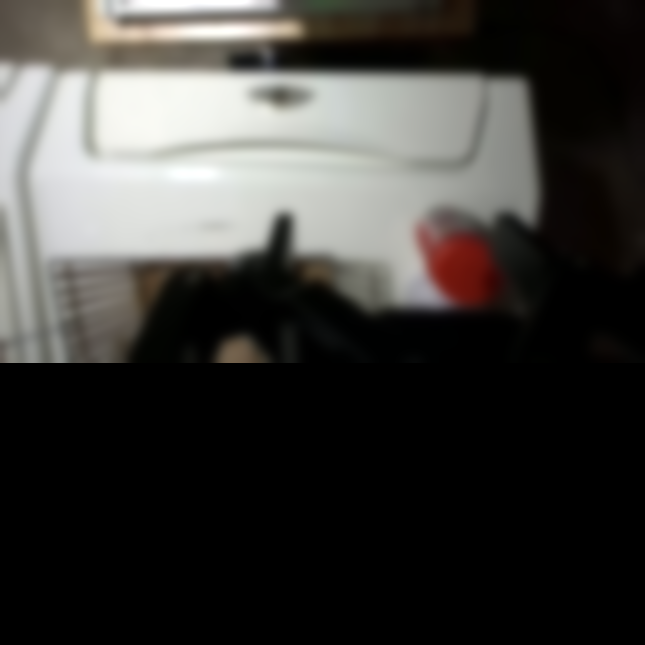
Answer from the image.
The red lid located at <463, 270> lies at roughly 36.4 centimeters from the camera.
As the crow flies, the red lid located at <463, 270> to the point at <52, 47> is 149.0 centimeters.
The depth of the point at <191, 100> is 52.1 centimeters.
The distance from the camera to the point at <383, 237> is 50.9 centimeters.
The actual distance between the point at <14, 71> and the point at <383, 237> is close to 59.7 centimeters.
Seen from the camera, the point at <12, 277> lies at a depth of 58.1 centimeters.
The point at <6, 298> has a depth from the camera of 58.6 centimeters.
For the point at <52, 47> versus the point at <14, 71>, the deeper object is the point at <52, 47>.
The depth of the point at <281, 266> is 11.6 centimeters.
